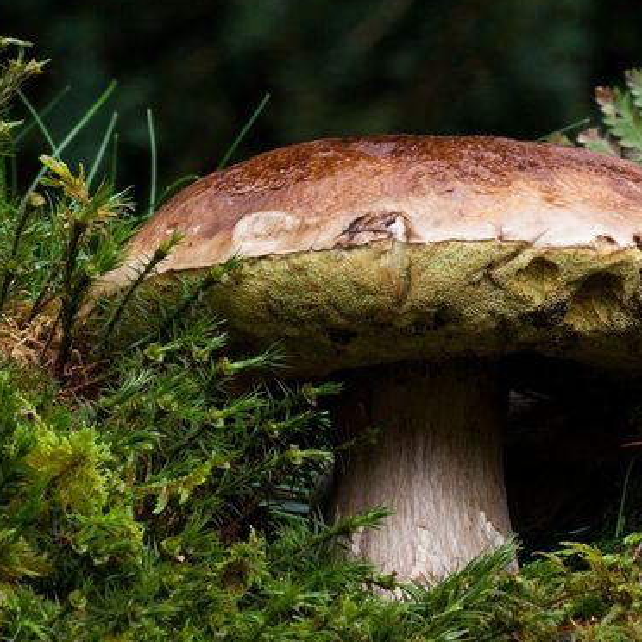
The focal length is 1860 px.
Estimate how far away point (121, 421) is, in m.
0.423
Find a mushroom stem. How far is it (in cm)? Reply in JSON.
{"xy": [427, 466], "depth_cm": 47.8}
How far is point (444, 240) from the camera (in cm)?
41.1
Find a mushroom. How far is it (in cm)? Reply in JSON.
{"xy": [461, 302], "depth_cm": 42.1}
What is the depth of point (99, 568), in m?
0.395
